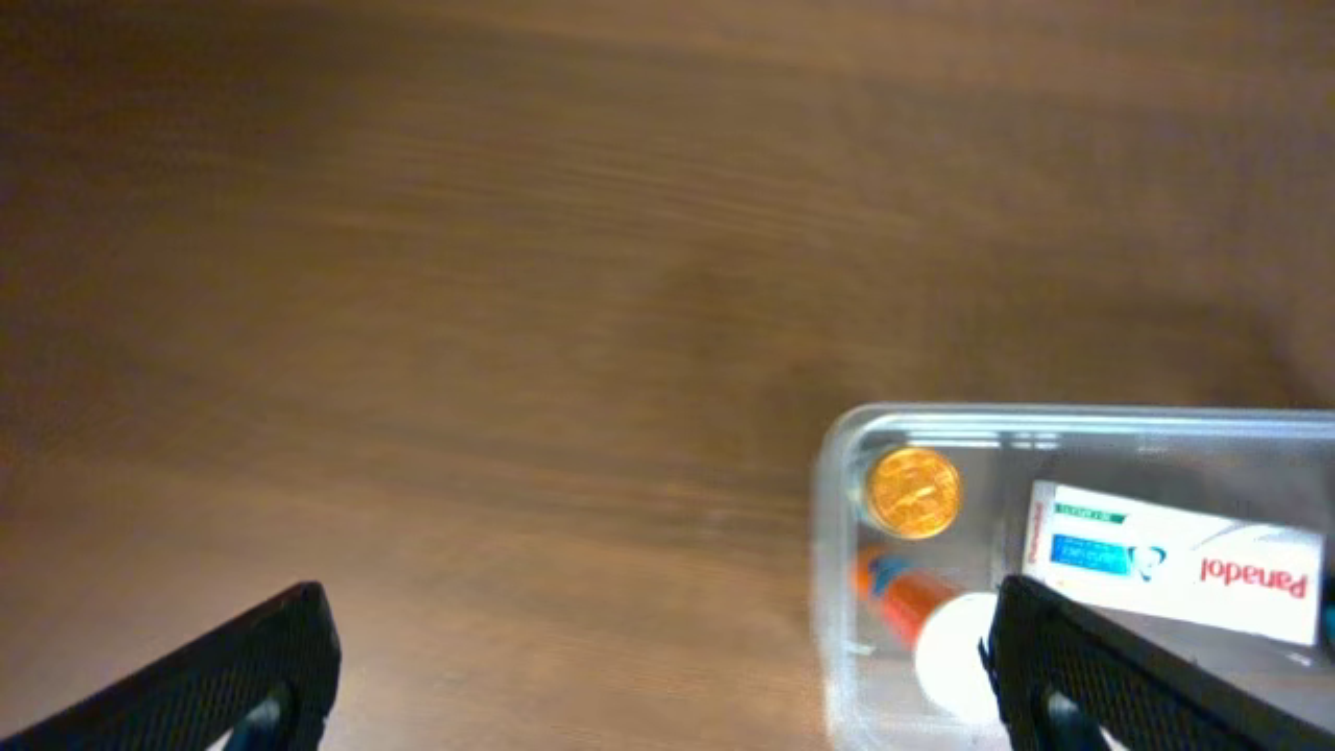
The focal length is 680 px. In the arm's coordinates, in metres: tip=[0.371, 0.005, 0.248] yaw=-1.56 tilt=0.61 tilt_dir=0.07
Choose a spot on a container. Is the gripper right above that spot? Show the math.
Container: at (1231, 462)
Going straight down, the gripper lands at: (687, 517)
Error right in the picture ≈ 0.283 m
Error up in the picture ≈ 0.030 m
Picture right, in the arm's axes = (cos(yaw), sin(yaw)) = (cos(-1.56), sin(-1.56)) = (0.011, -1.000)
Picture up, in the arm's axes = (-sin(yaw), cos(yaw)) = (1.000, 0.011)
Move = error right · picture right + error up · picture up = 0.283 · (0.011, -1.000) + 0.030 · (1.000, 0.011) = (0.033, -0.283) m
Target = tip + move = (0.371, 0.005) + (0.033, -0.283) = (0.404, -0.278) m
Length of the move = √(0.033² + (-0.283)²) = 0.285 m
Lined up (within 0.02 m)? 0.285 ≥ 0.02, so no
